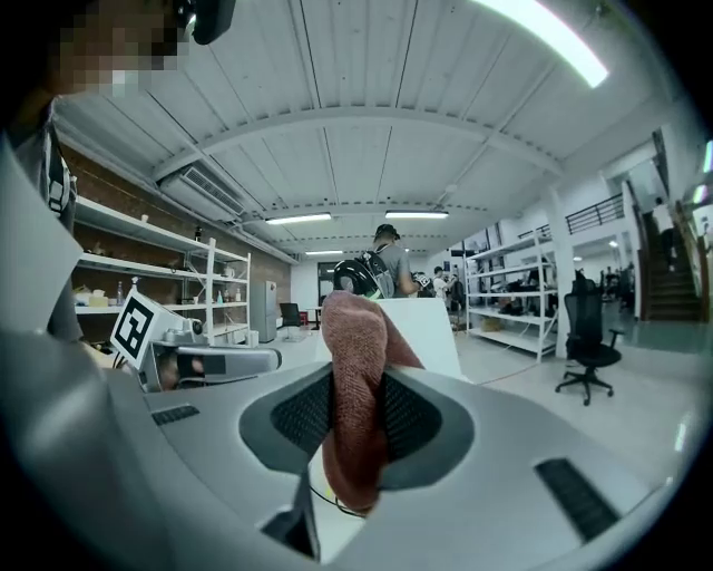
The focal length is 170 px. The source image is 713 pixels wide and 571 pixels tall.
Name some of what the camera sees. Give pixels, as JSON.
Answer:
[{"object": "cloth", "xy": [357, 413]}]

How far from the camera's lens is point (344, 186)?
8.463 ft

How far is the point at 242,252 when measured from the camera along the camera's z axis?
146.66 inches

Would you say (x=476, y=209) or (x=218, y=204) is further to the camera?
(x=476, y=209)

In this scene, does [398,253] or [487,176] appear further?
[487,176]

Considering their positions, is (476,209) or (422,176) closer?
(422,176)

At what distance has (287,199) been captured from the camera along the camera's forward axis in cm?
281.7

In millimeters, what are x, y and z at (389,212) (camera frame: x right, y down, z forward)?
(548, -1184, 2749)

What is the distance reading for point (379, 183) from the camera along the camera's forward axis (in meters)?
2.502

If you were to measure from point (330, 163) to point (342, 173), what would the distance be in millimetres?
277

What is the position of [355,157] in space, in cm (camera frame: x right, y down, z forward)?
(-2.1, -163.2, 193.4)

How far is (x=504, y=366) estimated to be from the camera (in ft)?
5.769

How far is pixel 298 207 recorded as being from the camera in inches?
123.73

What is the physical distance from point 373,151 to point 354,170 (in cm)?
44.5

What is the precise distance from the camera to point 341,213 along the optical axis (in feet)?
10.260

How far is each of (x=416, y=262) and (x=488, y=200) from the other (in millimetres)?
2947

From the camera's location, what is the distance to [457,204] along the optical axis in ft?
9.841

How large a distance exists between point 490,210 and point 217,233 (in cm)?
596.4
